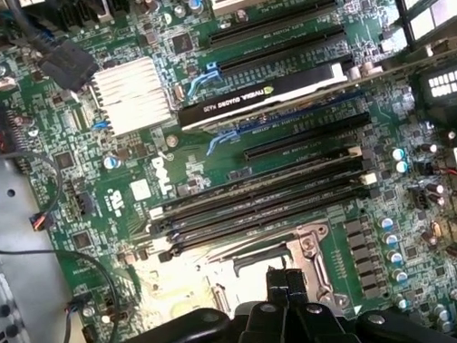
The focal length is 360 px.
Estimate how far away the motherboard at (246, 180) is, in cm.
26.2
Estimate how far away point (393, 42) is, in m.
0.247
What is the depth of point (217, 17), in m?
0.245
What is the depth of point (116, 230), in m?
0.259
